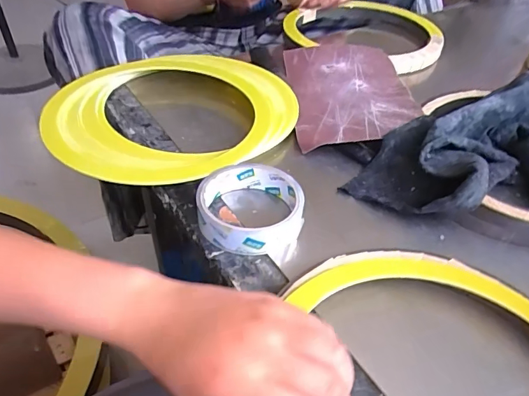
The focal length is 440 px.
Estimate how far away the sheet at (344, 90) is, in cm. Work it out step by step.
Endpoints: (295, 135), (422, 112)
True span ≈ 15.0 cm
Span in the image = √((422 − 295)² + (135 − 112)²) = 129 px
Depth = focal length × true span / span in the image = 440 × 15.0 / 129 = 51.2 cm
